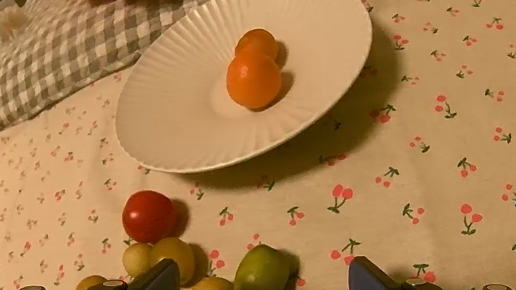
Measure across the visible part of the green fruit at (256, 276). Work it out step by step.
Physical span ≈ 2.7 cm
Opposite edges: (237, 267), (283, 289)
Apparent span = √((283 - 237)² + (289 - 267)²) = 51 px
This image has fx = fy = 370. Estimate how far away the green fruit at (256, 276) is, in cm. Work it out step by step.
Distance from the camera = focal length × physical span / apparent span = 370 × 2.7 / 51 = 19.6 cm
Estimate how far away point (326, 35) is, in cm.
26.9
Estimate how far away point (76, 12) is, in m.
0.429
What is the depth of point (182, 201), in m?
0.264
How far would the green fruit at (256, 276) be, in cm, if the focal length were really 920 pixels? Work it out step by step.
Distance from the camera = focal length × physical span / apparent span = 920 × 2.7 / 51 = 48.7 cm
